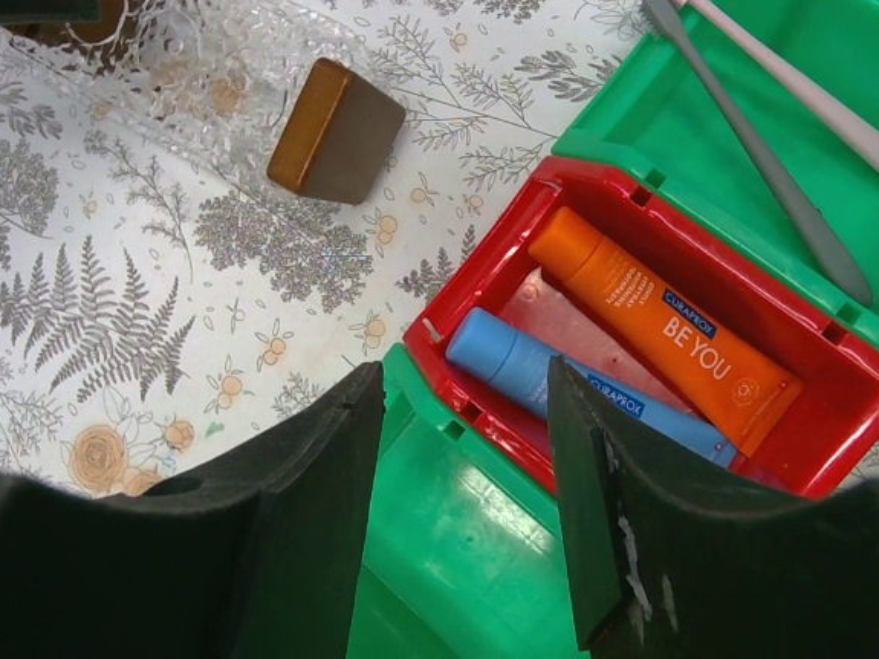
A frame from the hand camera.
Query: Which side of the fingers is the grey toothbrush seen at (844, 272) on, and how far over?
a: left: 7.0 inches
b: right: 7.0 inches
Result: b
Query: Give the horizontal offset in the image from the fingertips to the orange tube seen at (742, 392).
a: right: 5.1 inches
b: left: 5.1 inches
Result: a
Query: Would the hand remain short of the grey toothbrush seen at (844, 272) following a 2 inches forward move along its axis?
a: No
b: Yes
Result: b
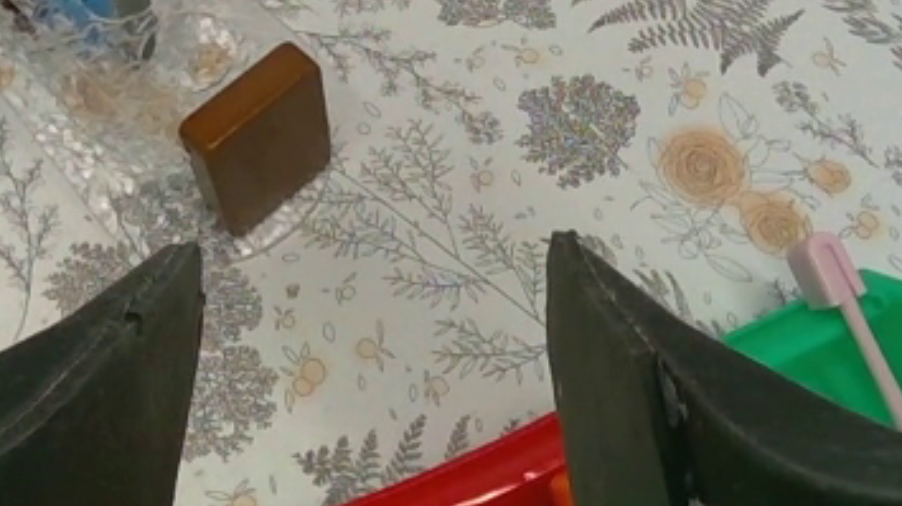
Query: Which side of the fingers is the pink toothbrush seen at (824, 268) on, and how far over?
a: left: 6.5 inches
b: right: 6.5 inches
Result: b
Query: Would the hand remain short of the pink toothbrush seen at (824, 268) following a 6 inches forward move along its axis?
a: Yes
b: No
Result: b
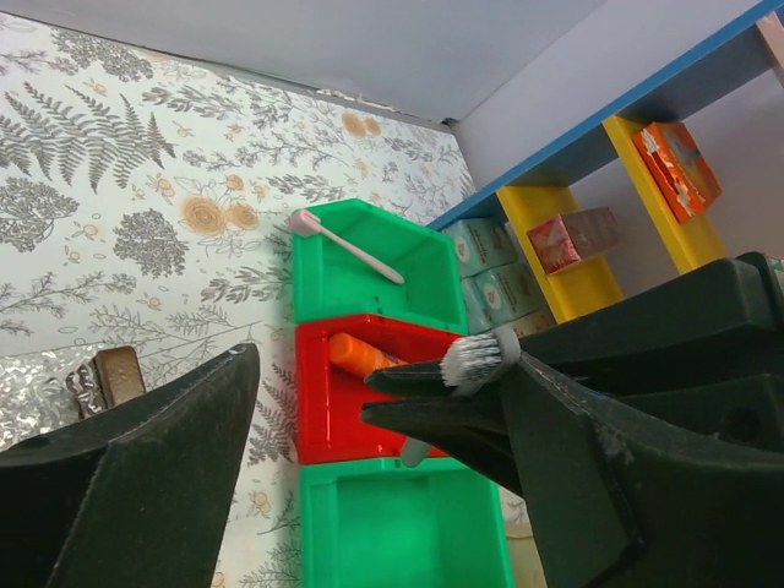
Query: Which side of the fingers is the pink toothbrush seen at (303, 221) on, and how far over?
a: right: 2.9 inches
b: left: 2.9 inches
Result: b
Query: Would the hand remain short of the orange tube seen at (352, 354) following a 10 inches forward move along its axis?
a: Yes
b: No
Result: b
